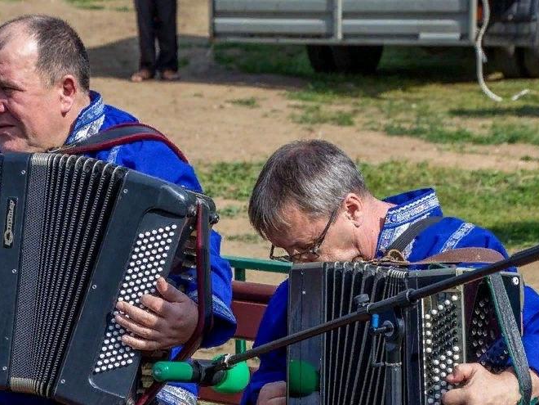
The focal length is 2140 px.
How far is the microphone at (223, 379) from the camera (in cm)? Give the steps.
Edge pixels: (151, 373), (249, 373)
Physical span parallel to the image plane ≈ 19.9 cm
Span in the image = 249 − 151 = 98 px
Distance from the camera = focal length × physical span ÷ span in the image = 2140 × 19.9 ÷ 98 = 434.6 cm
